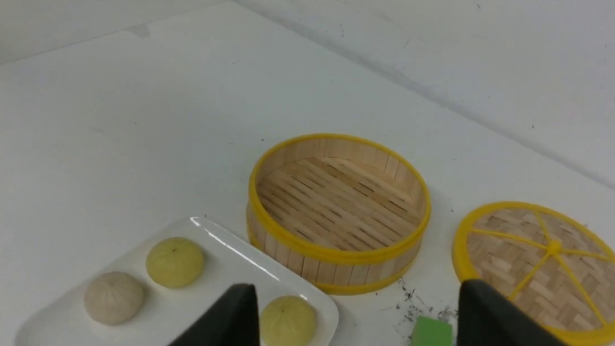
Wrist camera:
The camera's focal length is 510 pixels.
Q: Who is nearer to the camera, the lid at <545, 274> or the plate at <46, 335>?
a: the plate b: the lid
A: a
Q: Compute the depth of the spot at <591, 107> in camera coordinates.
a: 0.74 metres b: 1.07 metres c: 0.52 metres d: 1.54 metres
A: a
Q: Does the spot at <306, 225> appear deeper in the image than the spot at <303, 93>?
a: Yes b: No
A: b
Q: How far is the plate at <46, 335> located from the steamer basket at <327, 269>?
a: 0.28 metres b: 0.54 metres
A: a
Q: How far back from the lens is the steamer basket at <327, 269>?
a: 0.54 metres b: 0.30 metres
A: a
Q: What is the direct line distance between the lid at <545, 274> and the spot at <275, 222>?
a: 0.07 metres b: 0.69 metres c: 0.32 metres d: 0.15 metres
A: c
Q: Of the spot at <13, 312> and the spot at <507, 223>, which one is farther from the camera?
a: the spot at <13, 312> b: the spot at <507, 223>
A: b
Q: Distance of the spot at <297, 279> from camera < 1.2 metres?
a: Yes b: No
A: a
